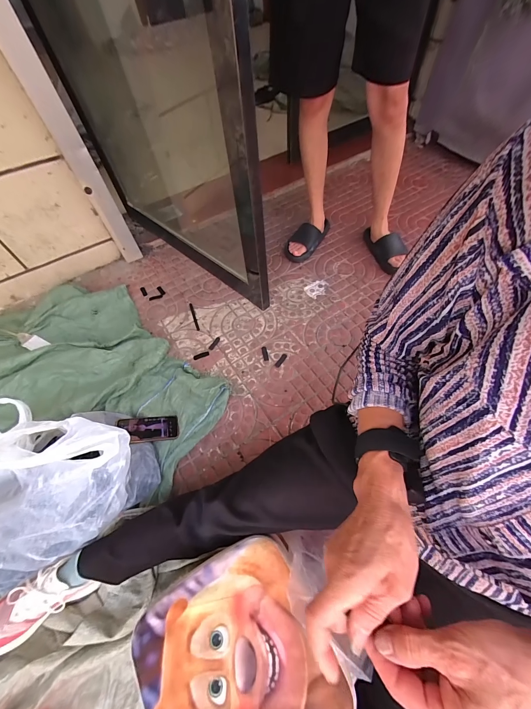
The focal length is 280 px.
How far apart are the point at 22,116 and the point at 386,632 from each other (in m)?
1.374

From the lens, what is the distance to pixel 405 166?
1716 mm

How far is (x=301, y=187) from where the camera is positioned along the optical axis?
1.580m

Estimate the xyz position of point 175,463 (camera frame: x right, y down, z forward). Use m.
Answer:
(-0.250, 0.301, 0.764)

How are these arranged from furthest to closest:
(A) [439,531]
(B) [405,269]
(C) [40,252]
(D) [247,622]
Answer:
(C) [40,252], (D) [247,622], (A) [439,531], (B) [405,269]

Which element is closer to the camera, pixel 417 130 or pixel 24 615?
pixel 24 615

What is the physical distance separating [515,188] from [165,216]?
1.581 m

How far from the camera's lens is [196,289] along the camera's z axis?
3.825 feet

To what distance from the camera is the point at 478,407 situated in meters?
0.188

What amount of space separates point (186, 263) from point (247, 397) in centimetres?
71.4

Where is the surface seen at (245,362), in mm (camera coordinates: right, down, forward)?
(-69, 26, 953)

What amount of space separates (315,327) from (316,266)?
1.139ft

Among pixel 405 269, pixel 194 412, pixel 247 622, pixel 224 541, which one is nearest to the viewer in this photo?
pixel 405 269

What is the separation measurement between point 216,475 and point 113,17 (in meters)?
1.416

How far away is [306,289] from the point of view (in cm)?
113.4

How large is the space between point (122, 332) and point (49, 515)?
618 millimetres

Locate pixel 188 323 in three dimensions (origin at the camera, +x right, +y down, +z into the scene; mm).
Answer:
(-297, -120, 1063)

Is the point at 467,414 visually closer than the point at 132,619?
Yes

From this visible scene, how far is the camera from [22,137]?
2.792 ft

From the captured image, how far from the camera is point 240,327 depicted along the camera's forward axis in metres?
1.038

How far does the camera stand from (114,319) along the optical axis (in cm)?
104.0

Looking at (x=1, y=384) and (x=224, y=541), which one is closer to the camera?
(x=224, y=541)

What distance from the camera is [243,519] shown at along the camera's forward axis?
0.469m
